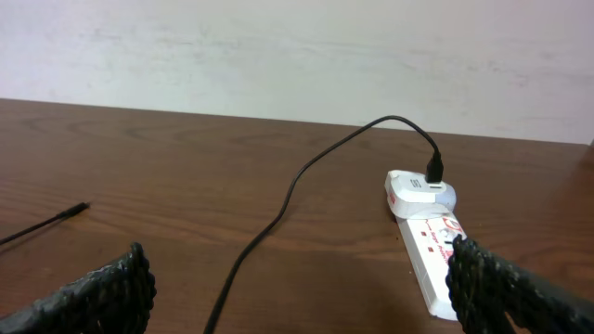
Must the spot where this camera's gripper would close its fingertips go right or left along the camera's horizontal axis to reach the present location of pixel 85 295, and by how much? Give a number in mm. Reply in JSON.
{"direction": "left", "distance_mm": 49}

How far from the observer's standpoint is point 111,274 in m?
0.079

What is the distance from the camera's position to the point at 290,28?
1.730 ft

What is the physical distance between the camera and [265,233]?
34.0 cm

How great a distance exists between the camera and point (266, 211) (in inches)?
14.72

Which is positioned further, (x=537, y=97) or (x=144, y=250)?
(x=537, y=97)

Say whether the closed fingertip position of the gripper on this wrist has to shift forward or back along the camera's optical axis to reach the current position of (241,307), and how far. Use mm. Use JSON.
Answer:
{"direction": "forward", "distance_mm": 167}

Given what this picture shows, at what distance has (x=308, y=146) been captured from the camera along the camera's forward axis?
1.724ft

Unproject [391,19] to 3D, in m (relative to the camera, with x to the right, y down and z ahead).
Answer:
(0.168, -0.252, 0.518)

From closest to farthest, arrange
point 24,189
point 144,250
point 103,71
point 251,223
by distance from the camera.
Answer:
point 144,250 → point 251,223 → point 24,189 → point 103,71

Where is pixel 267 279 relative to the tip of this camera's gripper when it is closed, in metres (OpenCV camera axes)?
(-0.025, 0.075, 0.193)

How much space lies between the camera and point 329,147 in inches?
19.63

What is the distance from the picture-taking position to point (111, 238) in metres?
0.324

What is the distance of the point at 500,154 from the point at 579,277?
10.87 inches

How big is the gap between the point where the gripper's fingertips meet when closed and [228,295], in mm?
204

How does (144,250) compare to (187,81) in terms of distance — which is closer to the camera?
(144,250)

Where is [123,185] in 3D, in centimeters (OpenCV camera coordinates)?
(-23.1, 2.7, 40.7)

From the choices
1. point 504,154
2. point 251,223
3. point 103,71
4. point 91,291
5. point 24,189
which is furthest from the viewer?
point 103,71

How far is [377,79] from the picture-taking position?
56.8cm

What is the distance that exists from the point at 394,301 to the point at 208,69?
1.636 feet

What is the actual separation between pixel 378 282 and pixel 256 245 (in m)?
0.129

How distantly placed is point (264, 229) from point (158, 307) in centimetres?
13.0

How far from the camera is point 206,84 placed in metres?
0.588

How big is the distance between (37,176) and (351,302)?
1.467 feet

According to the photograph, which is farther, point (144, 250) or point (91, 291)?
point (144, 250)

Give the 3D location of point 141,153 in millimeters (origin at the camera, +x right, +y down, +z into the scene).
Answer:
(-245, -19, 482)

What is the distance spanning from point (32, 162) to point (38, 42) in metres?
0.280
